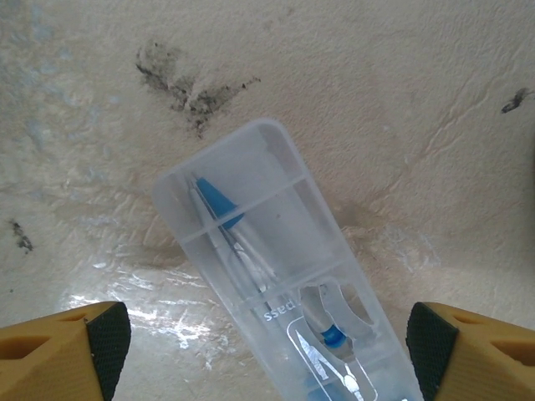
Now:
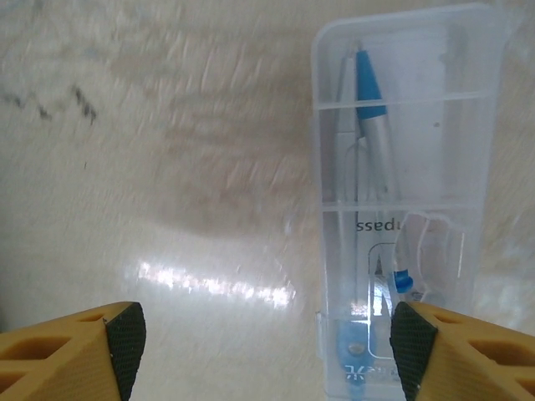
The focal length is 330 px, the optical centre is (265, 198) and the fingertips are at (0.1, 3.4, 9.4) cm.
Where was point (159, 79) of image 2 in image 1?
[103, 229]
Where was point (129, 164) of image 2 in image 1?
[60, 295]
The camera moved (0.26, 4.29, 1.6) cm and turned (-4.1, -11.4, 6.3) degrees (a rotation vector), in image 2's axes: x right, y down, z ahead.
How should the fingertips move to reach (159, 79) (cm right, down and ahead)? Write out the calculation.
In image 1: (103, 229)
Lens distortion: small
Without the rotation = (103, 229) rotated by (4.1, 11.4, -6.3) degrees = (181, 217)
Shift in y = 217 - 79 = 138 px
Pixels from centre = 217 - 198 = 19 px
Depth = (focal length · move down - pixels from centre · move ahead) / shift = (330 · 4.29 - 19 · 1.6) / 138 = (1415.7 - 30.4) / 138 = 1385.3 / 138 = 10.0 cm
Right of the camera = (x - centre x) · depth / focal length = (159 - 265) · 10.0 / 330 = -3.2 cm
Down from the camera = (y - centre y) · depth / focal length = (79 - 198) · 10.0 / 330 = -3.6 cm
From the fingertips = (right, down, depth) - fingertips = (-3.2, -3.6, 10.0) - (0.1, 3.4, 9.4) = (-3.3, -7.0, 0.6) cm
Between the fingers? no
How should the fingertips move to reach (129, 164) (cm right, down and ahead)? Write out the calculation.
In image 1: (60, 295)
Lens distortion: small
Without the rotation = (60, 295) rotated by (4.1, 11.4, -6.3) degrees = (154, 278)
Shift in y = 278 - 164 = 114 px
Pixels from centre = 278 - 198 = 80 px
Depth = (focal length · move down - pixels from centre · move ahead) / shift = (330 · 4.29 - 80 · 1.6) / 114 = (1415.7 - 128) / 114 = 1287.7 / 114 = 11.3 cm
Right of the camera = (x - centre x) · depth / focal length = (129 - 265) · 11.3 / 330 = -4.7 cm
Down from the camera = (y - centre y) · depth / focal length = (164 - 198) · 11.3 / 330 = -1.2 cm
From the fingertips = (right, down, depth) - fingertips = (-4.7, -1.2, 11.3) - (0.1, 3.4, 9.4) = (-4.8, -4.6, 1.9) cm
Between the fingers? no
